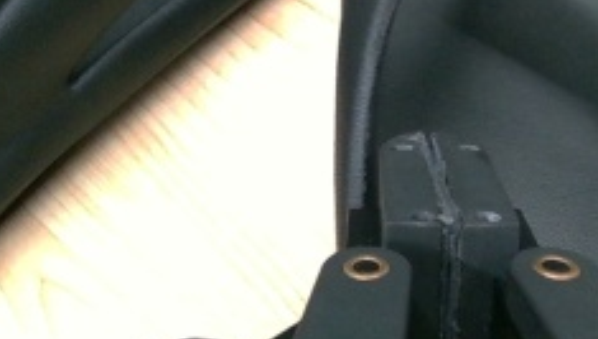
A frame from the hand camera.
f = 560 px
Input: Which is closest to the camera between point column 184, row 274 and point column 235, row 44? Reply in plain English.
Output: It's point column 184, row 274.
Input: Estimate depth: point column 255, row 182. [millimetres] Roughly is fine. Reply in plain English.
Output: Approximately 178 mm.
Input: From where this photo was taken, how far away is point column 118, row 248, in millimetres? Roughly is fine. Reply in plain English.
Output: I'd estimate 185 mm.
Input: distance from point column 235, row 44 to point column 118, row 248, in millimetres? Roughly is fine. Reply in plain English.
Output: About 80 mm, straight-line.
